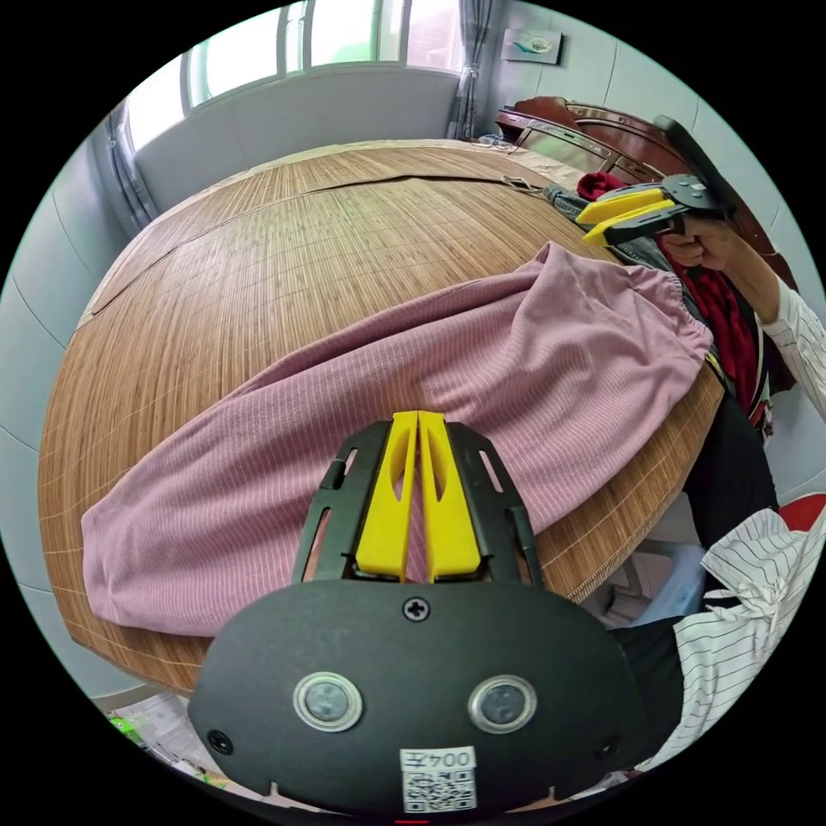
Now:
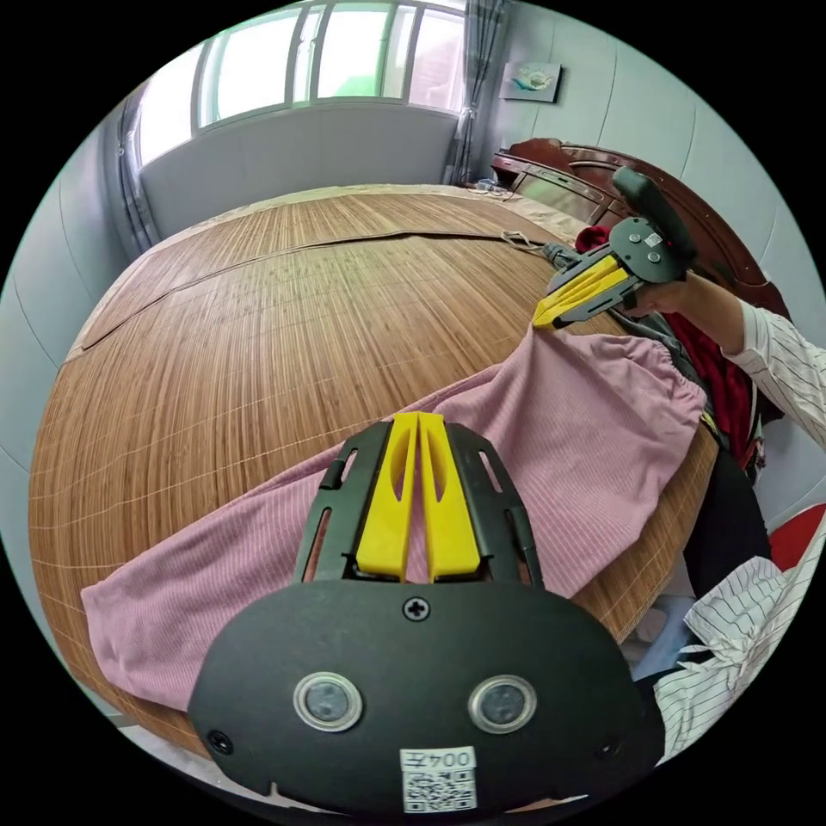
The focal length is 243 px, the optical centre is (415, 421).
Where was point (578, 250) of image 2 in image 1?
[579, 194]
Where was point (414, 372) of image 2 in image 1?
[410, 277]
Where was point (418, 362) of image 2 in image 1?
[414, 269]
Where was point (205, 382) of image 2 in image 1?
[216, 302]
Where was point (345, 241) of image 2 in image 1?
[346, 185]
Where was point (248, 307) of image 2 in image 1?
[255, 243]
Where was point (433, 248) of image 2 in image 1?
[431, 187]
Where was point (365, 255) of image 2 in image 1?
[365, 194]
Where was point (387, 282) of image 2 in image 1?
[387, 213]
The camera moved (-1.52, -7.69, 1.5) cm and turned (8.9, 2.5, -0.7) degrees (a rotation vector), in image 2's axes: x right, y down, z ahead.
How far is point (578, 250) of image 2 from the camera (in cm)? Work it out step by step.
Match in image 1: (579, 194)
Lens distortion: too large to triangulate
Depth by eye ≈ 53.7 cm
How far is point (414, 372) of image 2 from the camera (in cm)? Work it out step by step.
Match in image 1: (410, 277)
Lens distortion: too large to triangulate
Depth by eye ≈ 27.6 cm
